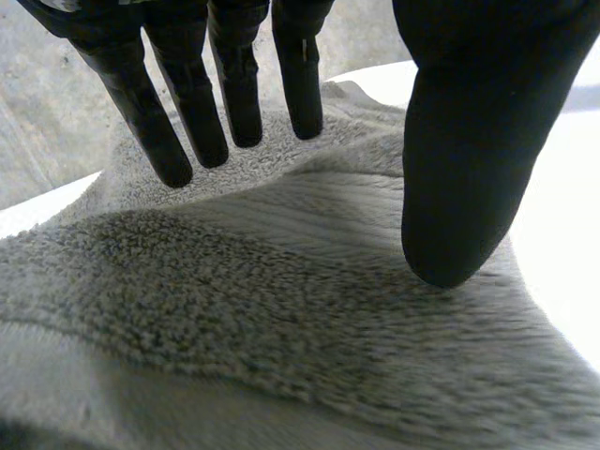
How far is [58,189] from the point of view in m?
0.505

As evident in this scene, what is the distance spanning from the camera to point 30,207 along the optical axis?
18.38 inches

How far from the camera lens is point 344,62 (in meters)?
0.830

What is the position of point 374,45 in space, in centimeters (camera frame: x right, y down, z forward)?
(17.8, -44.2, 88.5)

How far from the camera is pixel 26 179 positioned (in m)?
0.492

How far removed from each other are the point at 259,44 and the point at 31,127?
0.399 m

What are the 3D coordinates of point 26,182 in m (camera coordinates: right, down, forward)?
(-0.370, -0.062, 0.492)

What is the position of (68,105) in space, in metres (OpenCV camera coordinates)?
(-0.323, -0.171, 0.507)

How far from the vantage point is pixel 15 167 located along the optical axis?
1.579 ft

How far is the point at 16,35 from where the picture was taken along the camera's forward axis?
0.459 m

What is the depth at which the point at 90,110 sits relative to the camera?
1.724 feet

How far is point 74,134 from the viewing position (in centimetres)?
51.8

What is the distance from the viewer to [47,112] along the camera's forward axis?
1.617 feet
